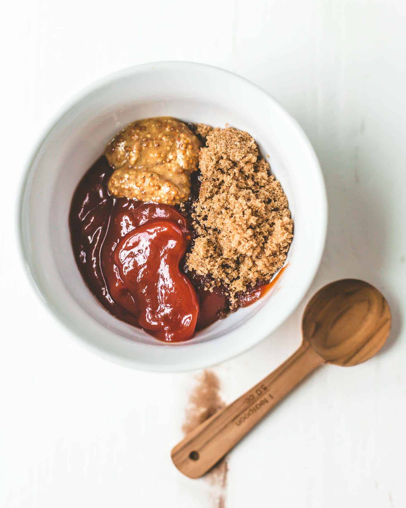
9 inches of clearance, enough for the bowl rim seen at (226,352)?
yes
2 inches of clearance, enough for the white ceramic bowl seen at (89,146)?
no
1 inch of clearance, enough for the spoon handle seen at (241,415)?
yes
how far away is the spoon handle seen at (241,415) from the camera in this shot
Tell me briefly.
The camera is 10.6 inches from the spoon handle seen at (241,415).
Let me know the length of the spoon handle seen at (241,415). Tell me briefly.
It's 3.0 inches long.
